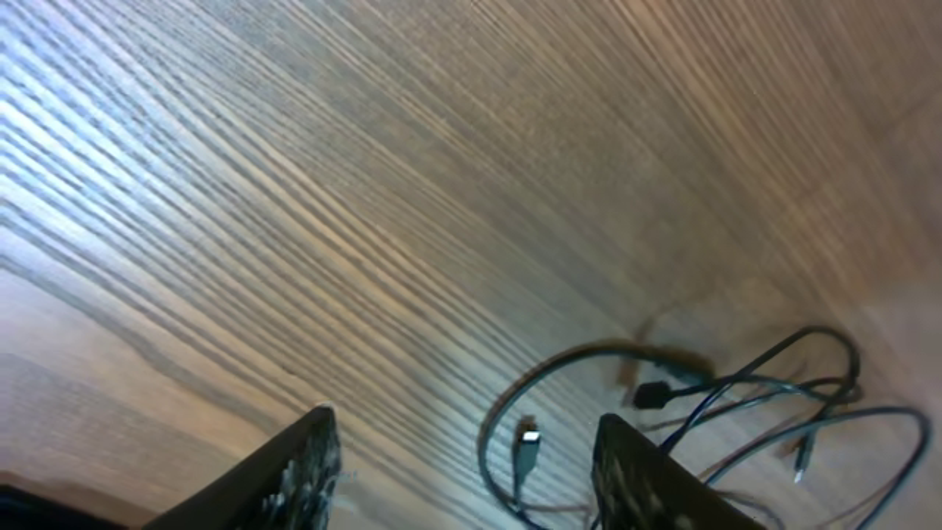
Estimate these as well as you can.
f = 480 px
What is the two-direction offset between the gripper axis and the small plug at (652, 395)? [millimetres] 99 right, 104 down
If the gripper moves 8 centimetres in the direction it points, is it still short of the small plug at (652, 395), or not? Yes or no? Yes.
